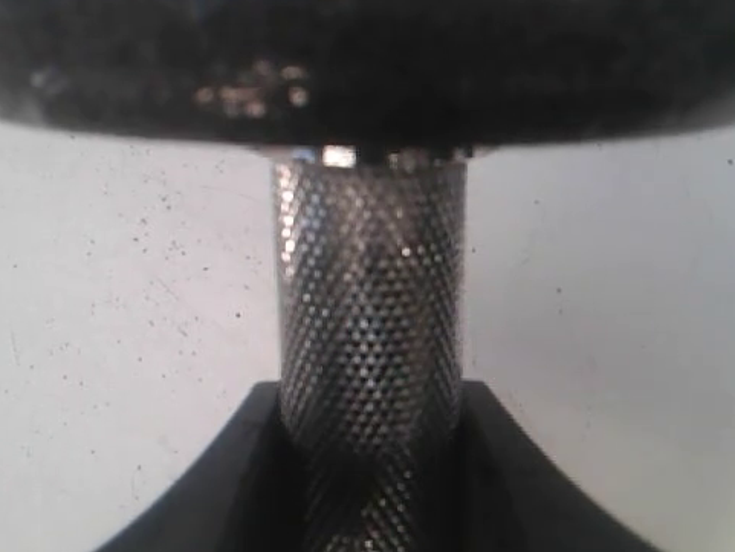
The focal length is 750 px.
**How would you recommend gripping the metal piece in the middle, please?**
Close the fingers evenly on both sides of its knurled surface and hold it firmly, as the dark part above it may be heavy.

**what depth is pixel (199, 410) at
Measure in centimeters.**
17.4 centimeters.

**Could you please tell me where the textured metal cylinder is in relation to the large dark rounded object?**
The textured metal cylinder is directly below the large dark rounded object.

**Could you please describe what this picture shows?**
A close-up shows a shiny metal cylinder with a textured, knurled surface below a large, dark, rounded object, with dark gripper fingers at the bottom and a pale, speckled background.

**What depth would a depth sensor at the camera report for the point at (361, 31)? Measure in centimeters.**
5.8 centimeters.

